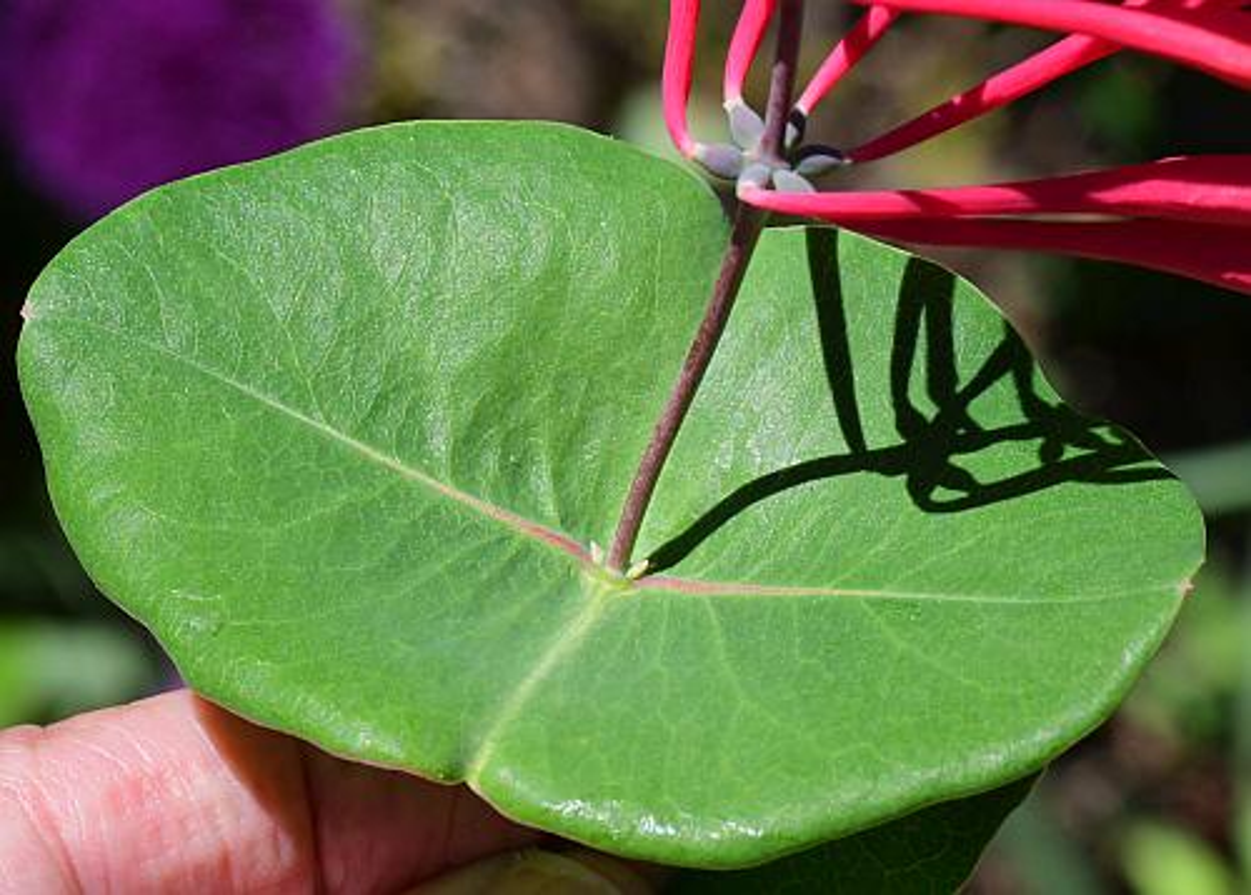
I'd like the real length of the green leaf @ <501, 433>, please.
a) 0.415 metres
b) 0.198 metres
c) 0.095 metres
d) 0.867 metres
c
